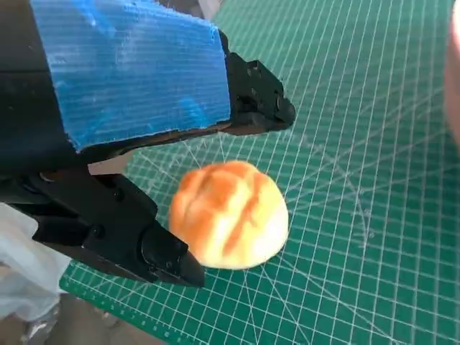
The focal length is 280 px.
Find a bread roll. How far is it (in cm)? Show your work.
Position in the image: (230, 213)
Opposite edges: (169, 215), (287, 215)
Span in pixels = 287 - 169 = 118 px
Actual span ≈ 7.6 cm
Distance from the camera = focal length * actual span / span in pixels = 280 * 7.6 / 118 = 18.0 cm
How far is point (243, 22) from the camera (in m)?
0.333
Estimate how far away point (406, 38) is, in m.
0.250
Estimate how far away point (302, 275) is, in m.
0.176
